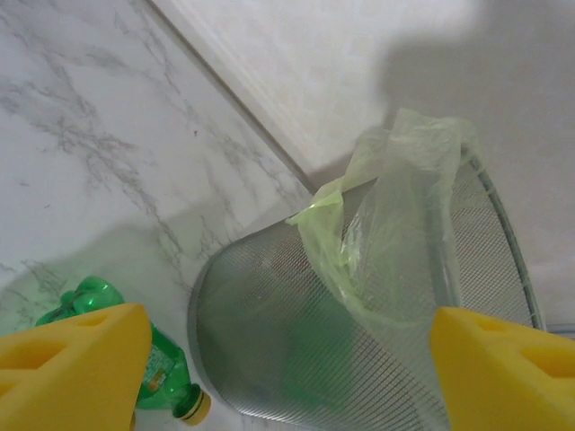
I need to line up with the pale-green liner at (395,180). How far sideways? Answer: 6.3 cm to the right
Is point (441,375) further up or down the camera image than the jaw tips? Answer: Down
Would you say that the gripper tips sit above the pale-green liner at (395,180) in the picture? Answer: No
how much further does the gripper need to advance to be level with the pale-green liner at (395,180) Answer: Approximately 13.0 cm
